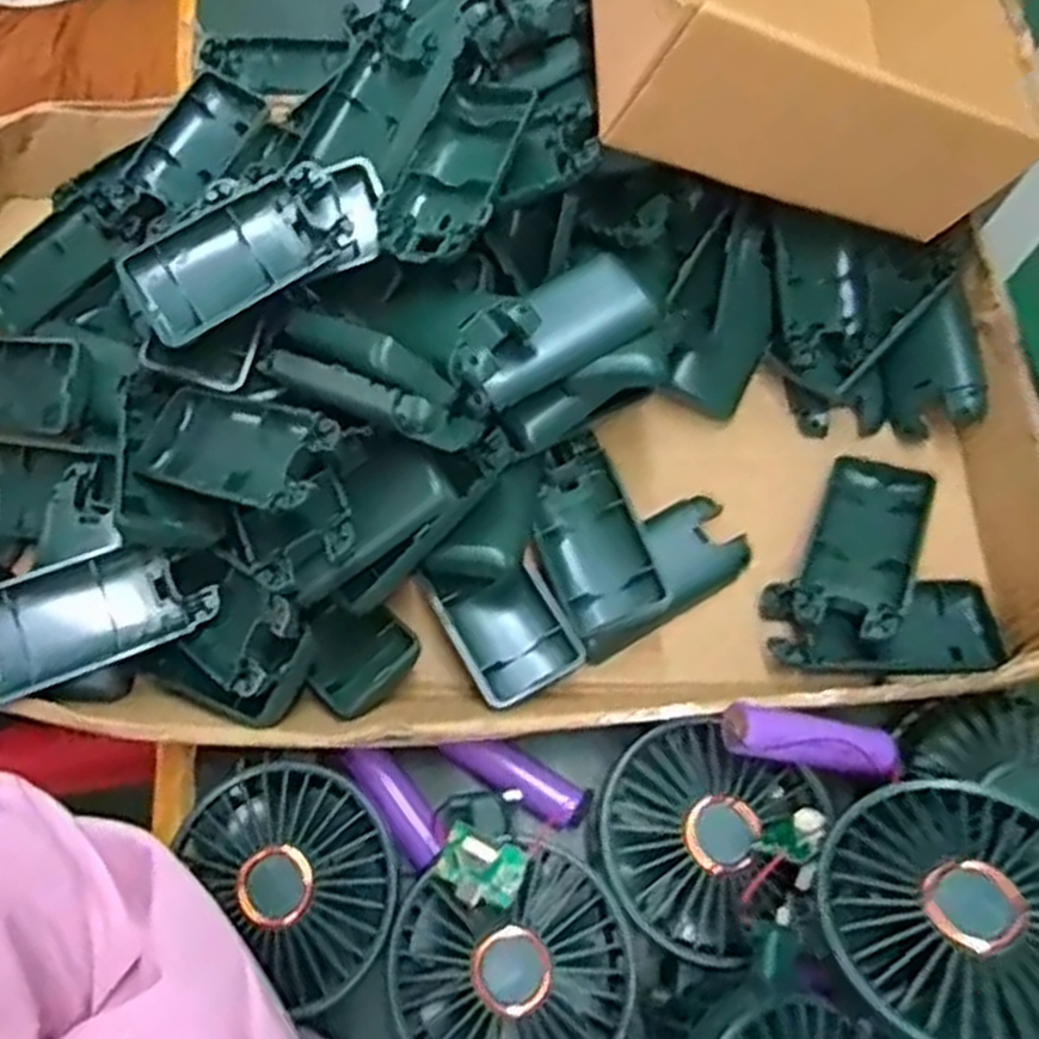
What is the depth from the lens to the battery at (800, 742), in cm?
35.3
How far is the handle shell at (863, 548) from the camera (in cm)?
42.1
